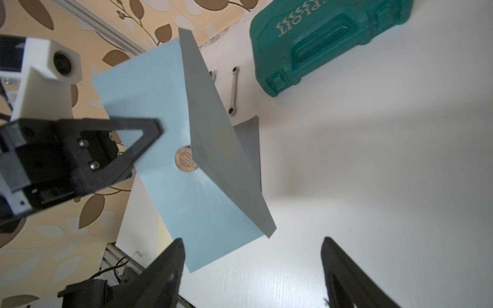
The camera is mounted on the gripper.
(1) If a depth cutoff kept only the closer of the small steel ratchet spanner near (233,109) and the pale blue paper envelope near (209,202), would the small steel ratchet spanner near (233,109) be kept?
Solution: No.
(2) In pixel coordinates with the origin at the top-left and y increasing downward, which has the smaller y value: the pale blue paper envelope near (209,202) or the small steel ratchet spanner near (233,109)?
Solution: The small steel ratchet spanner.
